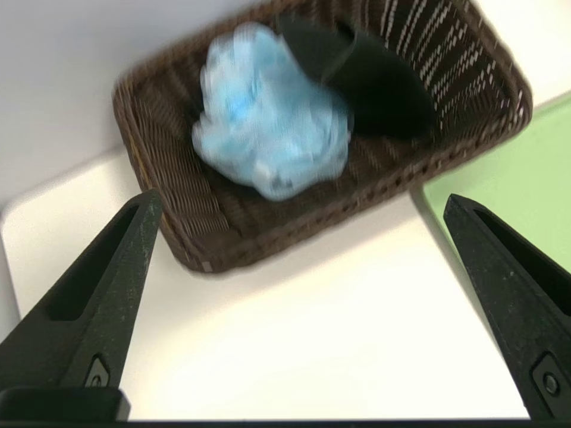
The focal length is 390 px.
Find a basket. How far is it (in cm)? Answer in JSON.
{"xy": [226, 227], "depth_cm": 38.0}
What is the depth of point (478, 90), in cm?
31.5
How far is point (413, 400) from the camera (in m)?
0.33
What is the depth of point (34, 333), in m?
0.07
